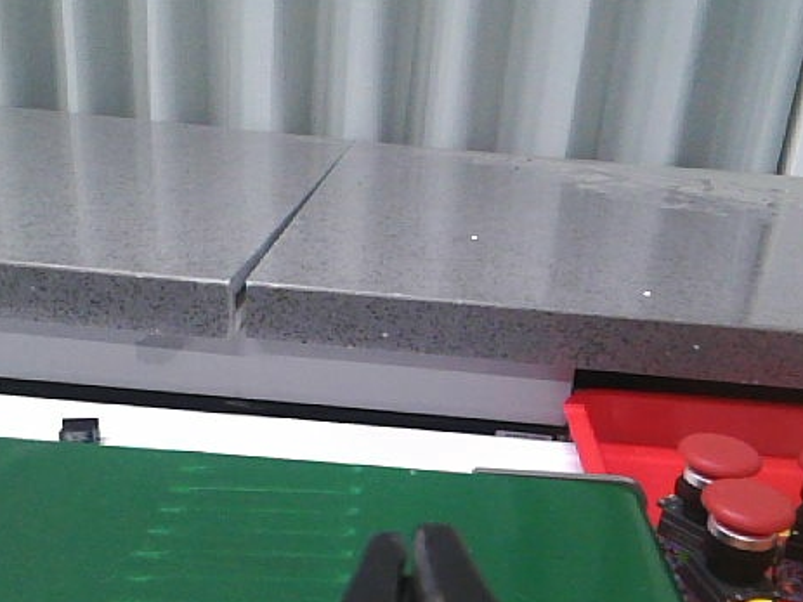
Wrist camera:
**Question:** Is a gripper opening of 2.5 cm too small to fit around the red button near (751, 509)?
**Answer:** Yes.

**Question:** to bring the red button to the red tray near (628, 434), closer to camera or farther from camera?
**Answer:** Farther.

